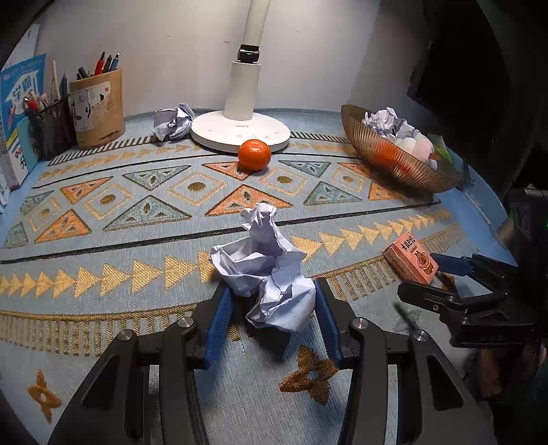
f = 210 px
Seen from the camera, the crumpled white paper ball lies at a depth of 4.4 inches.
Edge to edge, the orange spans 1.5 inches.
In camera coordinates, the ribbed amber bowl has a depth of 9.9 inches.
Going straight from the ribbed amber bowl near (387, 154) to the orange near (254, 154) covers 7.3 inches.
